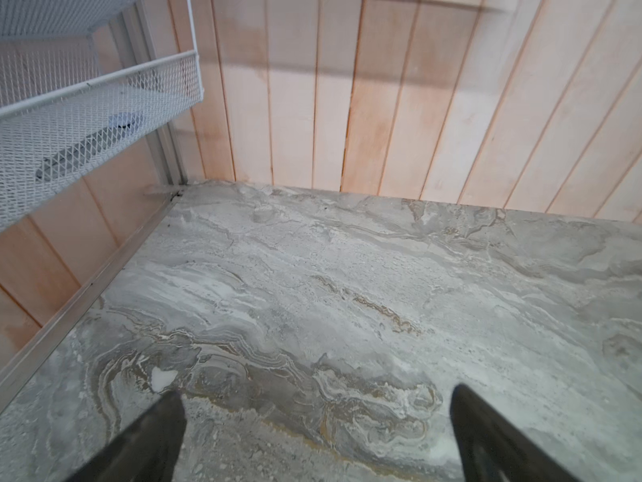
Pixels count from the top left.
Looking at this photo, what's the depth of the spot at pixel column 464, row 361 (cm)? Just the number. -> 24.1
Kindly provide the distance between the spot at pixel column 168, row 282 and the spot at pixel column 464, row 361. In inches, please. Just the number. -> 11.8
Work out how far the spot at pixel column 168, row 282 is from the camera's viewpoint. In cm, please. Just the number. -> 28.3
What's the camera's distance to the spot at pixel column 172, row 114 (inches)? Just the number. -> 10.5
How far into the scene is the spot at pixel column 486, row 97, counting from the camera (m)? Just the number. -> 0.376
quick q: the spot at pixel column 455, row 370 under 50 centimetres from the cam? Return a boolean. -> True
